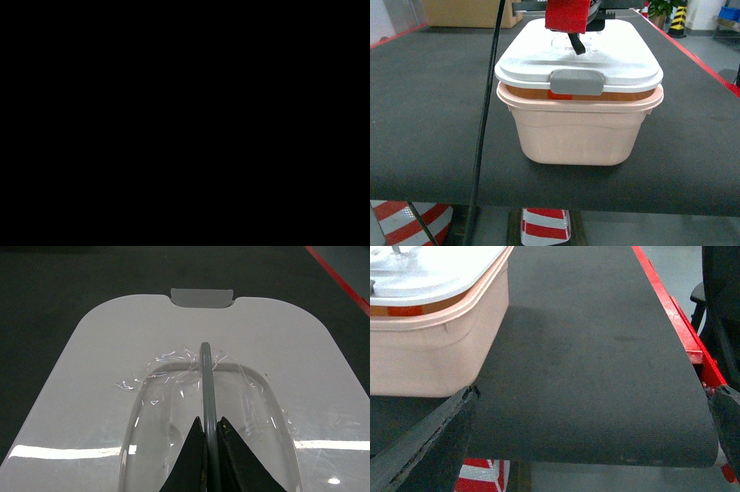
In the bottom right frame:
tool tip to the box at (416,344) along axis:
18.2 centimeters
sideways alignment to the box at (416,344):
left 17.4 centimeters
